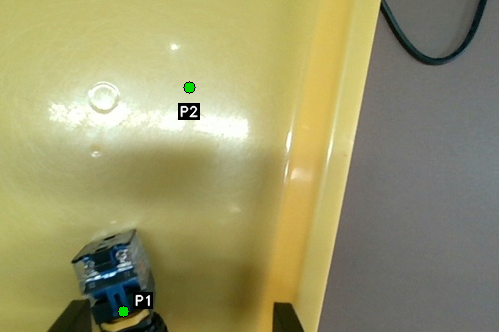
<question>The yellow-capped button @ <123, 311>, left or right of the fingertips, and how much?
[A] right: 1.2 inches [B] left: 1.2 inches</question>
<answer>B</answer>
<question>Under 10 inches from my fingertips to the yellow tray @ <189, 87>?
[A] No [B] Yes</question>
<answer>B</answer>
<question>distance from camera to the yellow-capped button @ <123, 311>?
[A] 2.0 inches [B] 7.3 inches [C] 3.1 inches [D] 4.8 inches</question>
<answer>B</answer>
